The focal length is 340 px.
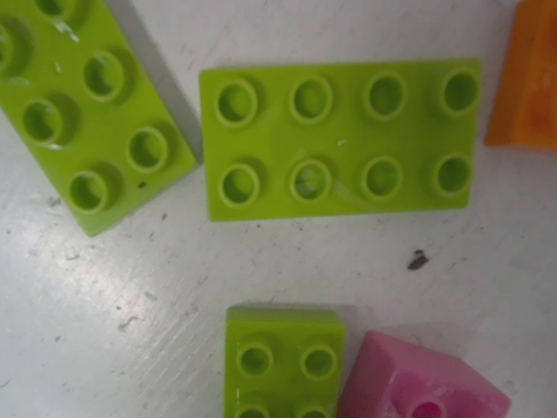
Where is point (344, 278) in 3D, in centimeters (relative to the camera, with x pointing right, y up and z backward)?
(1.7, -1.8, -9.6)

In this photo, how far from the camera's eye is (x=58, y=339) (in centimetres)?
8.2

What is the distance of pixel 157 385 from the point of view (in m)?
0.09

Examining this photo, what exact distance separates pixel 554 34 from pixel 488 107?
16mm

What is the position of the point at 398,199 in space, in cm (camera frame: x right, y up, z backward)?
(2.7, 0.2, -9.0)

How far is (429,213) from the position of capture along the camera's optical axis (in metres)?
0.10

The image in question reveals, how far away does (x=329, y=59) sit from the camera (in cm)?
8.9

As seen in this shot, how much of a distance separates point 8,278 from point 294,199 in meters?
0.08

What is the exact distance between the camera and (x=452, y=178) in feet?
0.31

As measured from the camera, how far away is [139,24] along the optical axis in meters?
0.08

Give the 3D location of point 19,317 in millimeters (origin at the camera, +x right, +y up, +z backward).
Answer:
(-70, -27, -80)

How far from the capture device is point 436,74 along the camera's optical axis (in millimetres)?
89

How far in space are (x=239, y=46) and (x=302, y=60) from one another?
1.5 cm

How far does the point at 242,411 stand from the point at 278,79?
0.243 ft

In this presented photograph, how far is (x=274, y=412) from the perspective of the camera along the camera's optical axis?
0.09 metres

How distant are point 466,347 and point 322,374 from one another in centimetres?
4.5

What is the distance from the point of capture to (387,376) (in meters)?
0.08
